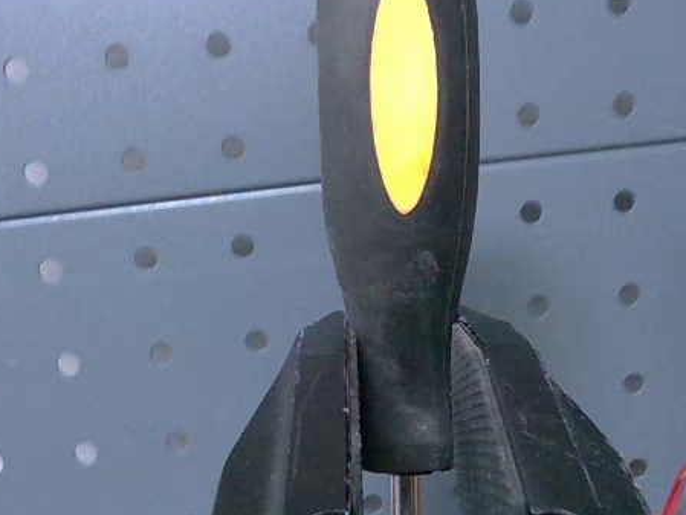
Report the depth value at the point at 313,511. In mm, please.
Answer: 60 millimeters
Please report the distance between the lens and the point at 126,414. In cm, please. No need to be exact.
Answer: 16 centimeters
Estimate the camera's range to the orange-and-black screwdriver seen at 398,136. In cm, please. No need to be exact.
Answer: 8 centimeters
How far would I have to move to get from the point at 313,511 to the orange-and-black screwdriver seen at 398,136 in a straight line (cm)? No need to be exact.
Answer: 5 centimeters
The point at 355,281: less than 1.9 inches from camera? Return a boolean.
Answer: False
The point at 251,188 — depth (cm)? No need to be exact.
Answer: 16 centimeters
